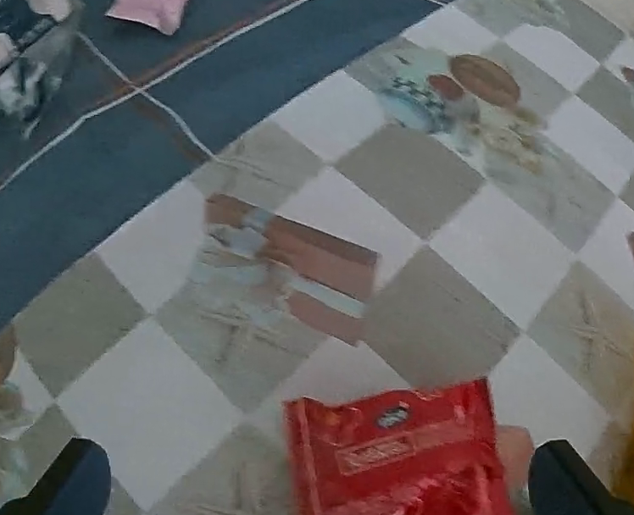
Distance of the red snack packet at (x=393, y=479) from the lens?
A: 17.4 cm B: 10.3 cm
A
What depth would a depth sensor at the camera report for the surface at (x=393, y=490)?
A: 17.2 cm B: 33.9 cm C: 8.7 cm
A
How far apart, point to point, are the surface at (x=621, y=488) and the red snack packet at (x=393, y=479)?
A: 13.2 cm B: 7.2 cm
A
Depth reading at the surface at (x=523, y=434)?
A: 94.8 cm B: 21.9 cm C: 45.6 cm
B
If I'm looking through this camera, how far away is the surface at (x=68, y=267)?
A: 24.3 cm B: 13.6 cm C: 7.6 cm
A
